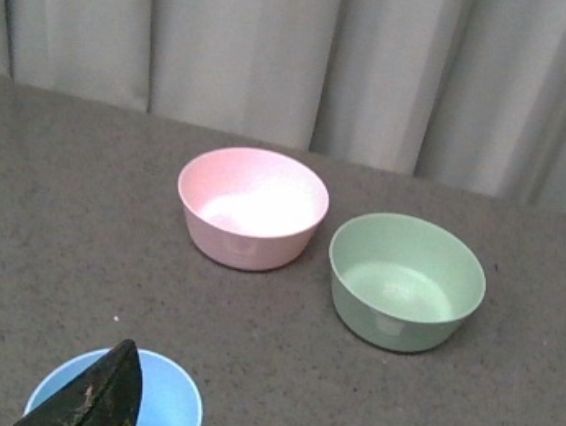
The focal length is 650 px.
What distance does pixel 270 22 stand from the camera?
59.5 centimetres

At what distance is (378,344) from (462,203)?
0.783ft

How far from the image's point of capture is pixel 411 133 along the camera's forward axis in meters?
0.648

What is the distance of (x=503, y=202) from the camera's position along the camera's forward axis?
0.659 m

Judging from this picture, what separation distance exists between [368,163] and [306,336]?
0.265 m

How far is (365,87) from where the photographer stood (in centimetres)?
63.6

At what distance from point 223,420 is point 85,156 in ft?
0.991

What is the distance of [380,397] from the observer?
0.431 m

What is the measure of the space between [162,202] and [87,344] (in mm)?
164

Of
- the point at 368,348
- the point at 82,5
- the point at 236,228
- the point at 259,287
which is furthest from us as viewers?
the point at 82,5

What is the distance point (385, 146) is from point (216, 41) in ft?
0.639

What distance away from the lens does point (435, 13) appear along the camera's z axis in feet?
1.870

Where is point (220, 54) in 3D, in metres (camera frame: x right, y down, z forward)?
(-0.059, -0.151, 0.632)

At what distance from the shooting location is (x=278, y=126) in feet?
2.177

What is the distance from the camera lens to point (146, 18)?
629mm

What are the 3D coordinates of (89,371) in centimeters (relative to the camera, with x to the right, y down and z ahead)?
(-2.6, 2.2, 9.2)

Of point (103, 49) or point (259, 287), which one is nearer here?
point (259, 287)

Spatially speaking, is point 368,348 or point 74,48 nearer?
point 368,348

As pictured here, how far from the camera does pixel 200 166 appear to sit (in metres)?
0.545

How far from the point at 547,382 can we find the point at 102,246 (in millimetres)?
349

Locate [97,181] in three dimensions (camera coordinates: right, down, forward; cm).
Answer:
(-15.8, -2.7, 57.5)

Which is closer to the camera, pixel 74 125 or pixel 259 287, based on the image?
pixel 259 287

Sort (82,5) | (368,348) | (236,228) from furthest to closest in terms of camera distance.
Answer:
(82,5)
(236,228)
(368,348)
